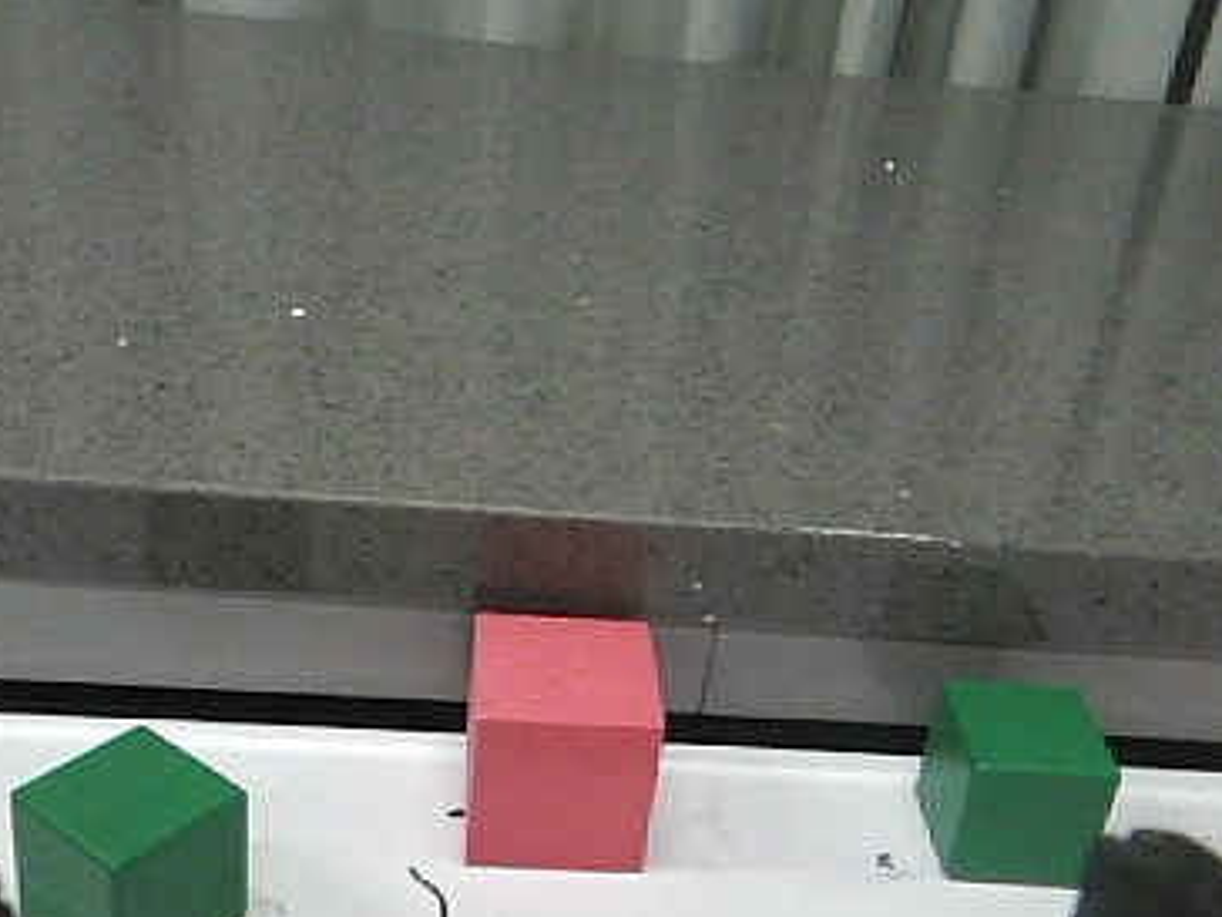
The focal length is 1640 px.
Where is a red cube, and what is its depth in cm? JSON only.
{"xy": [562, 690], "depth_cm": 52.1}
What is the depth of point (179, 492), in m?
0.54
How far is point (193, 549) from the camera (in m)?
0.56
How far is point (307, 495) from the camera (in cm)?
54.6
